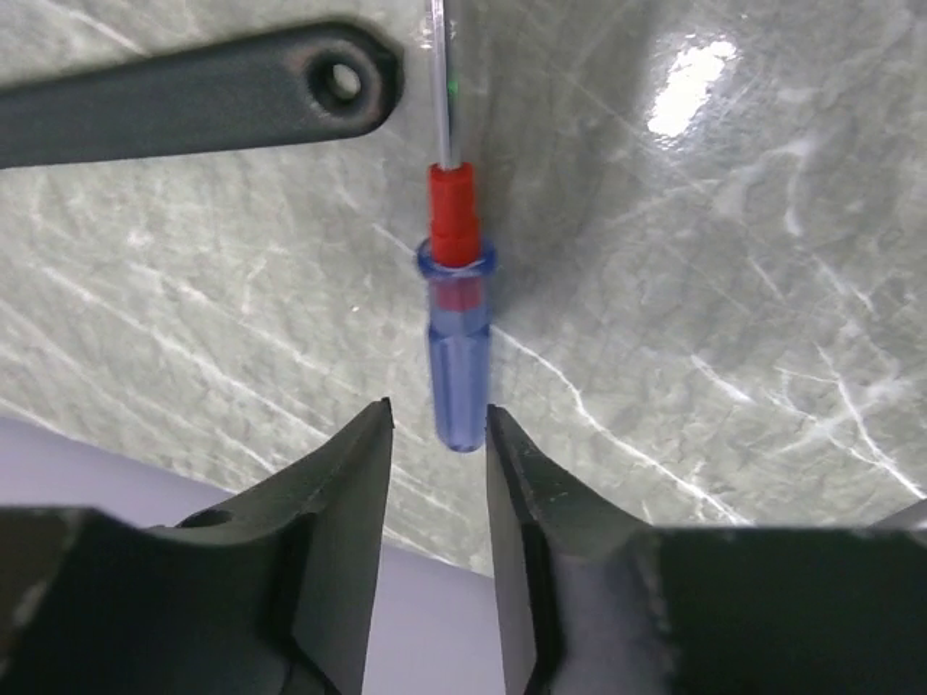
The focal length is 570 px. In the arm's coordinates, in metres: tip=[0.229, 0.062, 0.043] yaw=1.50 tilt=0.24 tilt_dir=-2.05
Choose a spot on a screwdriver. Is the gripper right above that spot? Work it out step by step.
Screwdriver: at (455, 259)
Spot straight below the gripper: (458, 361)
Gap right in the image ≈ 0.000 m
Gap up in the image ≈ 0.034 m
Image right, in the arm's axes = (cos(yaw), sin(yaw)) = (cos(1.50), sin(1.50)) = (0.071, 0.997)
Image up, in the arm's axes = (-sin(yaw), cos(yaw)) = (-0.997, 0.071)
Move = gap right * image right + gap up * image up = 0.000 * (0.071, 0.997) + 0.034 * (-0.997, 0.071) = (-0.034, 0.002) m
Target = tip + move = (0.229, 0.062) + (-0.034, 0.002) = (0.195, 0.064) m
Distance to move = sqrt((-0.034)^2 + 0.002^2) = 0.034 m
Lined up (within 0.02 m)? 0.034 >= 0.02, so no
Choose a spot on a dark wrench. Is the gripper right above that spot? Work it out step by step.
Dark wrench: at (265, 90)
Spot straight below the gripper: (458, 361)
Gap right in the image ≈ -0.046 m
Gap up in the image ≈ 0.069 m
Image right, in the arm's axes = (cos(yaw), sin(yaw)) = (cos(1.50), sin(1.50)) = (0.071, 0.997)
Image up, in the arm's axes = (-sin(yaw), cos(yaw)) = (-0.997, 0.071)
Move = gap right * image right + gap up * image up = -0.046 * (0.071, 0.997) + 0.069 * (-0.997, 0.071) = (-0.072, -0.041) m
Target = tip + move = (0.229, 0.062) + (-0.072, -0.041) = (0.157, 0.021) m
Distance to move = sqrt((-0.072)^2 + (-0.041)^2) = 0.083 m
Lined up (within 0.02 m)? 0.083 >= 0.02, so no
